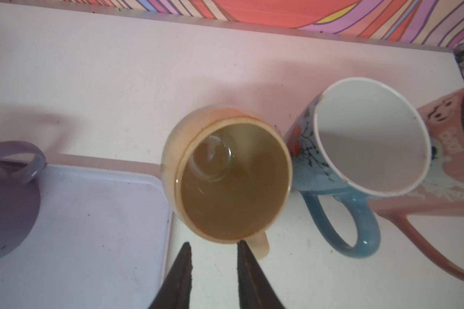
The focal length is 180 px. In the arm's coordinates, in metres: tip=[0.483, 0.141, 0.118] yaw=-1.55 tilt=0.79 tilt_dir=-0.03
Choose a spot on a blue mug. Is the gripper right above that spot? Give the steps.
Blue mug: pixel (369, 139)
Going straight down, the gripper lands at: (204, 231)
Error right in the picture ≈ 0.139 m
Error up in the picture ≈ 0.072 m
Picture right, in the arm's axes = (cos(yaw), sin(yaw)) = (cos(-1.55), sin(-1.55)) = (0.021, -1.000)
Picture up, in the arm's axes = (-sin(yaw), cos(yaw)) = (1.000, 0.021)
Move = error right * picture right + error up * picture up = 0.139 * (0.021, -1.000) + 0.072 * (1.000, 0.021) = (0.075, -0.137) m
New position = tip + move = (0.483, 0.141) + (0.075, -0.137) = (0.558, 0.004) m
Length of the move = sqrt(0.075^2 + (-0.137)^2) = 0.156 m
Lined up (within 0.02 m)? 0.156 >= 0.02, so no
